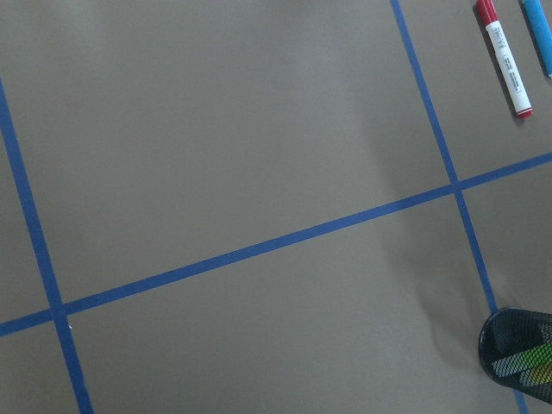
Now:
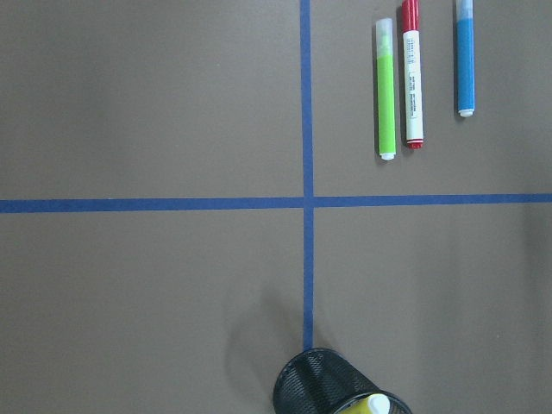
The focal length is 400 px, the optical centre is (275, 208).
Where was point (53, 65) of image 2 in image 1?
[278, 143]
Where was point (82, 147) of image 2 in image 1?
[313, 195]
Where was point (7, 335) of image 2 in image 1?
[303, 355]
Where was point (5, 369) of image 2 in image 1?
[309, 382]
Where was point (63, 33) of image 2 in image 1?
[278, 118]
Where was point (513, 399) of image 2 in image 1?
out of view
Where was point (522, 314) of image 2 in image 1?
out of view
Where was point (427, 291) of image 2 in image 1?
out of view
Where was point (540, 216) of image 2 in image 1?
out of view
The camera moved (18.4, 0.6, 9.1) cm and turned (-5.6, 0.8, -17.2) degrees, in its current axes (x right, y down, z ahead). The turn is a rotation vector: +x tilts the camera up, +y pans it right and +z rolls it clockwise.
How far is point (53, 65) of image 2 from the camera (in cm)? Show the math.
Match in image 1: (278, 143)
Lens distortion: small
Without the rotation = (278, 143) rotated by (5.6, -0.8, 17.2) degrees = (298, 106)
Parallax in x = 298 - 53 = 245 px
Pixels from centre = 298 - 275 = 23 px
Depth = (focal length * move right - pixels from centre * move ahead) / parallax = (400 * 18.4 - 23 * 9.1) / 245 = (7360 - 209.3) / 245 = 7150.7 / 245 = 29.2 cm
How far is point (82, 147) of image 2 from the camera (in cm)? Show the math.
Match in image 1: (313, 195)
Lens distortion: small
Without the rotation = (313, 195) rotated by (5.6, -0.8, 17.2) degrees = (316, 167)
Parallax in x = 316 - 82 = 234 px
Pixels from centre = 316 - 275 = 41 px
Depth = (focal length * move right - pixels from centre * move ahead) / parallax = (400 * 18.4 - 41 * 9.1) / 234 = (7360 - 373.1) / 234 = 6986.9 / 234 = 29.9 cm
